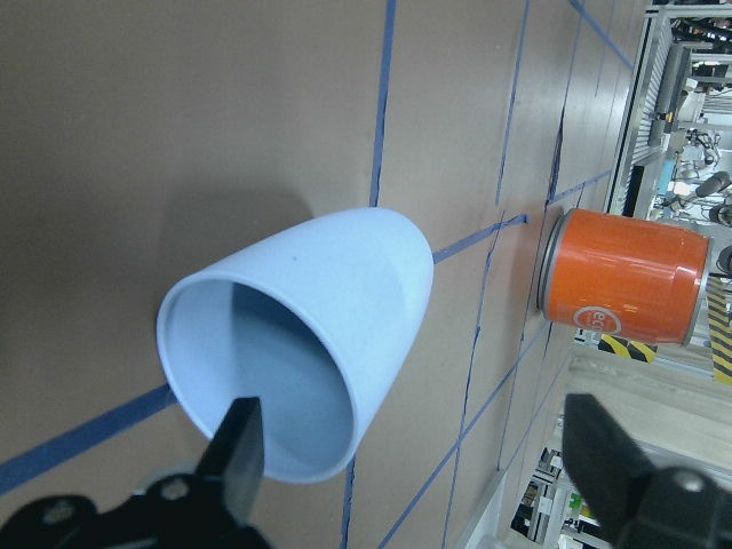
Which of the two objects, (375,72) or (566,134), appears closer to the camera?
(375,72)

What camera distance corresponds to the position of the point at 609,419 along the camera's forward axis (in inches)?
4.87

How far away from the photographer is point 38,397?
0.494 ft

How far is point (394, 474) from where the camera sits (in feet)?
1.410

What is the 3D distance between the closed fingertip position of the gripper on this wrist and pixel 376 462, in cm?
25.5

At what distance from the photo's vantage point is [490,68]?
0.408m

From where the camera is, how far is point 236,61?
186 millimetres

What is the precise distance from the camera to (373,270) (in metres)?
0.190

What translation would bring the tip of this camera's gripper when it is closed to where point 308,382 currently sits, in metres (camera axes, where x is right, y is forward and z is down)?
(-0.039, 0.057, 0.006)

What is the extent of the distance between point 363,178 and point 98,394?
163 mm

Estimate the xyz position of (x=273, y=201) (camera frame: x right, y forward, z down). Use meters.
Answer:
(-0.042, 0.221, -0.029)

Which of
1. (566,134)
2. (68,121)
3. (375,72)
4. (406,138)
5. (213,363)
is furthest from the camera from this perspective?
(566,134)

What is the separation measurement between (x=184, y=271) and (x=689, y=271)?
68.2 centimetres

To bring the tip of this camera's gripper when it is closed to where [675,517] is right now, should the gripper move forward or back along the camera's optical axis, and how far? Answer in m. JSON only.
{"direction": "back", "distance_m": 0.075}

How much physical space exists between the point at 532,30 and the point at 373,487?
0.411m

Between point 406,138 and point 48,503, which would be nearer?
point 48,503

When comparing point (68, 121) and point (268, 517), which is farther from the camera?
point (268, 517)

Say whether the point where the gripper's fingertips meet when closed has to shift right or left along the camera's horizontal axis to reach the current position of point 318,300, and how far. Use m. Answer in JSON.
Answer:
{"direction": "left", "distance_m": 0.029}

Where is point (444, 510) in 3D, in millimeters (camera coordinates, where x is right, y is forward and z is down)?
(79, 613, 273)

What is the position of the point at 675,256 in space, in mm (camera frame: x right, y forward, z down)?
(392, 697, -21)

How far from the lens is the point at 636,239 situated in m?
0.729

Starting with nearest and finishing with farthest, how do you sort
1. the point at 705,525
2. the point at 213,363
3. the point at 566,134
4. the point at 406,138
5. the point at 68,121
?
the point at 705,525 → the point at 68,121 → the point at 213,363 → the point at 406,138 → the point at 566,134

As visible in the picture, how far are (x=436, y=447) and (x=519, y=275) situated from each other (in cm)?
25.8

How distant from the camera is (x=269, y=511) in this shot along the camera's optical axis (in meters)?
0.276

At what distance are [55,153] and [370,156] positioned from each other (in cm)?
16.5

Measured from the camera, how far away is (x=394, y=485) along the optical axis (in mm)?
437

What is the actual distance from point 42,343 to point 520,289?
2.050ft
